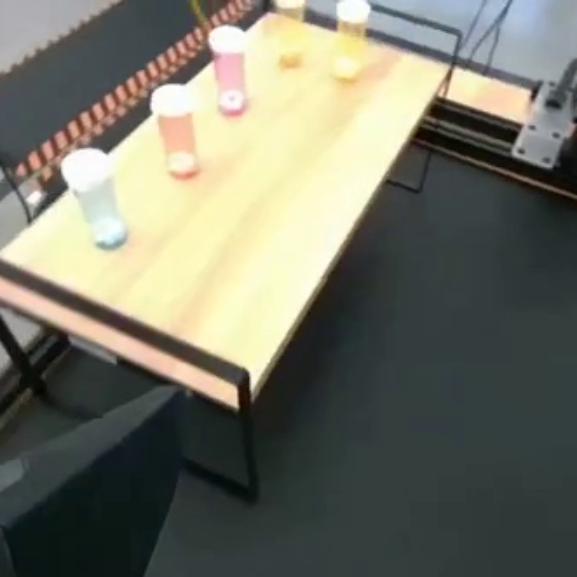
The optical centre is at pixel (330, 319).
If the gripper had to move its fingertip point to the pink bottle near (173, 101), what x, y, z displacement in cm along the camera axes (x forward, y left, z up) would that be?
26.4, 11.4, 16.3
